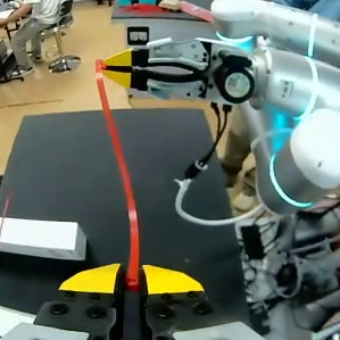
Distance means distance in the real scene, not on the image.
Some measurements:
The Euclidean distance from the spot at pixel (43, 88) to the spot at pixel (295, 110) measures 92.7 in.
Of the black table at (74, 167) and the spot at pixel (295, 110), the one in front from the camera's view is the spot at pixel (295, 110).
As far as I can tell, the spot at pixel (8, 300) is 17.3 in from the camera.
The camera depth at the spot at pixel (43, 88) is 80.4 in.
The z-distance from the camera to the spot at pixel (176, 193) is 26.8 in.
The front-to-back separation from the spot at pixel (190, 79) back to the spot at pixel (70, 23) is 62.4 in.
